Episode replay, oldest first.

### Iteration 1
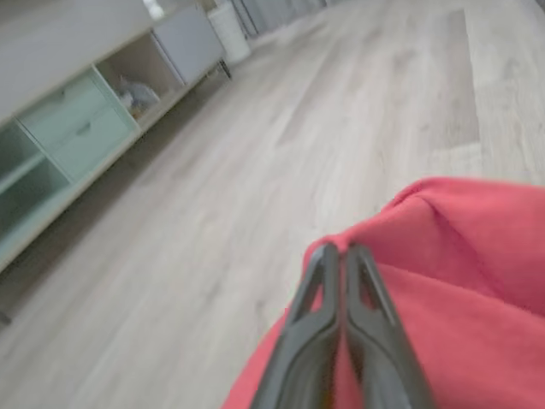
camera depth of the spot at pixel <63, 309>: 5 ft

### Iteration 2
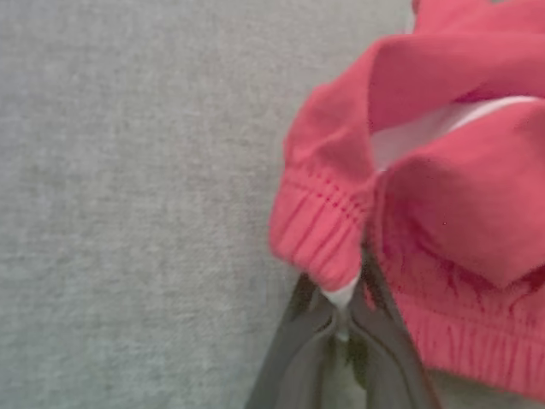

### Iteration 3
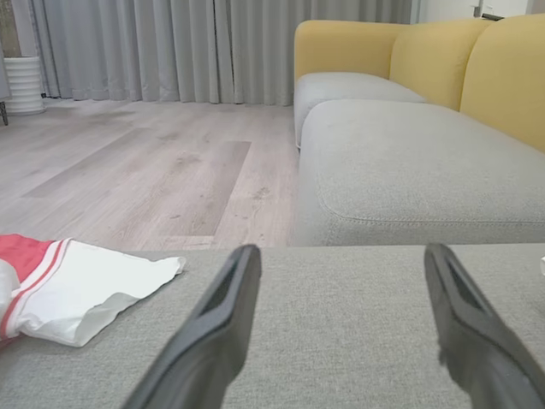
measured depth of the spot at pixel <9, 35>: 10 ft
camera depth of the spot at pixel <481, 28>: 5 ft
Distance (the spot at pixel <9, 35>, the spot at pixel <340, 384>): 11 ft
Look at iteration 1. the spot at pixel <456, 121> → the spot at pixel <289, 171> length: 2 ft

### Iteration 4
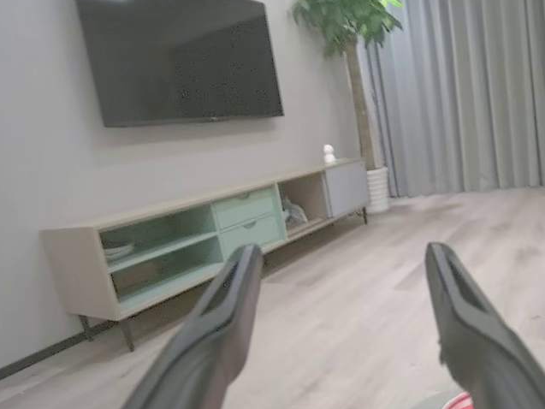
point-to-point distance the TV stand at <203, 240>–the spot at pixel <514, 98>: 9 ft
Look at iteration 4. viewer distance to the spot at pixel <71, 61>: 6 ft
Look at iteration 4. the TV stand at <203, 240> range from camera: 7 ft
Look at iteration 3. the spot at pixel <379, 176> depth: 2 ft
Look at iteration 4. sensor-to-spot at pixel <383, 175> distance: 11 ft
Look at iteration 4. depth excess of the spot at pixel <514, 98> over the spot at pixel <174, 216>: 3 ft
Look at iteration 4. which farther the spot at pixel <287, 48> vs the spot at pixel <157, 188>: the spot at pixel <287, 48>
